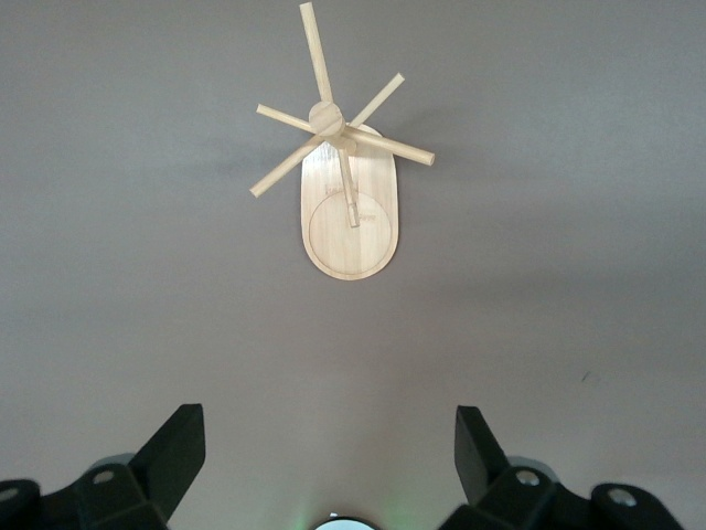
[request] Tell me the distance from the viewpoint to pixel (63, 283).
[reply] About 65 cm from the camera.
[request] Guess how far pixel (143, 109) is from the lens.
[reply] Depth: 60 cm.
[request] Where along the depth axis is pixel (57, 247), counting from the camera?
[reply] I'd say 64 cm.
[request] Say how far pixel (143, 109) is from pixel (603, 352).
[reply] I'd say 76 cm.
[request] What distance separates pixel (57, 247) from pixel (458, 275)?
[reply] Just about 60 cm.
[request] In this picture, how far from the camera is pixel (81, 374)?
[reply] Its depth is about 68 cm.
